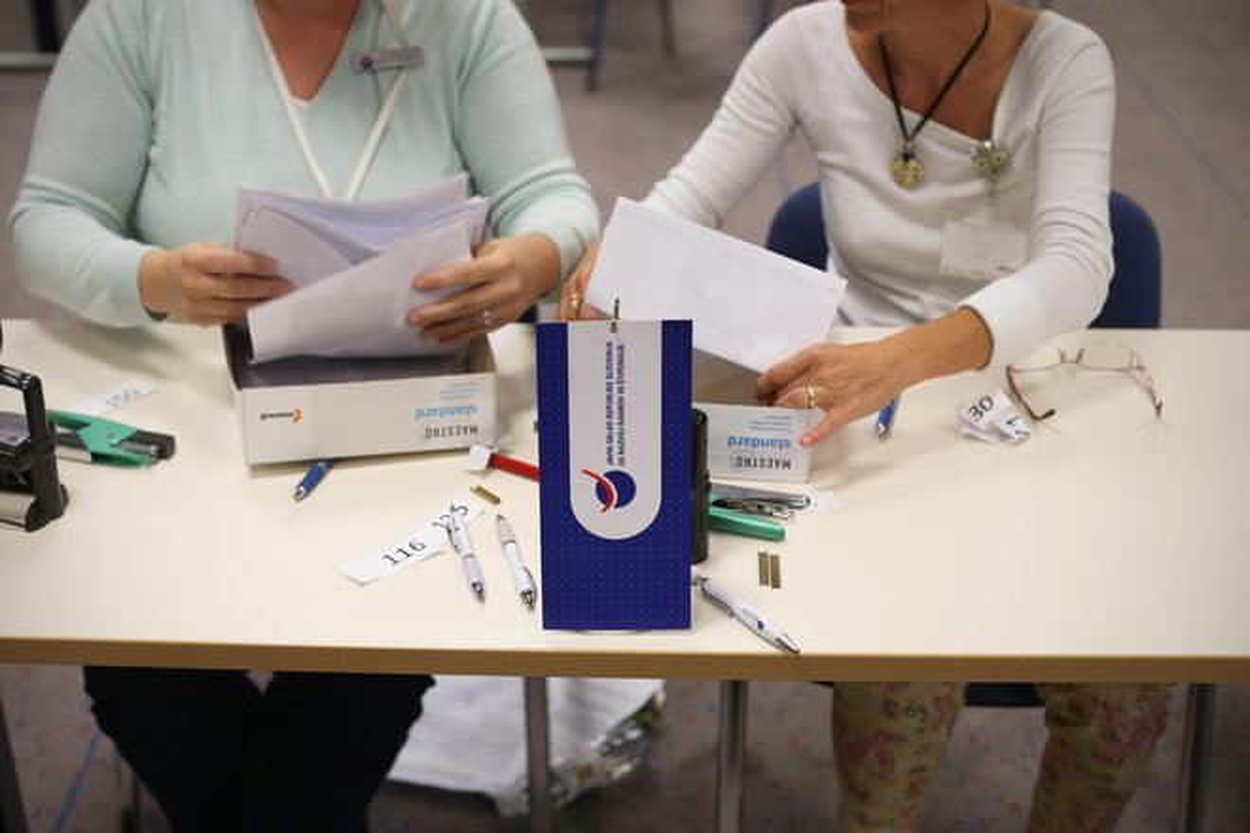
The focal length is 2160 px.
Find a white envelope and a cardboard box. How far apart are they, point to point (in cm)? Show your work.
White envelope: at (713, 286), depth: about 177.1 cm
Cardboard box: at (360, 404), depth: about 177.2 cm
Difference across the image: about 30.4 cm
Depth difference = 177.2 - 177.1 = 0.1 cm
Straight-line distance = sqrt(difference across the image^2 + depth difference^2) = sqrt(30.4^2 + 0.1^2) = 30.4 cm
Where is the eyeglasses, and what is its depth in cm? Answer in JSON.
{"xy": [1084, 360], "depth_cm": 197.3}
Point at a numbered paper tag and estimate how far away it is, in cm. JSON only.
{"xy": [411, 546], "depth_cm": 168.3}
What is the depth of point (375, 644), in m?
1.571
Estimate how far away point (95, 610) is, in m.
1.604
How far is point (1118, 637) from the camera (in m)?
1.583
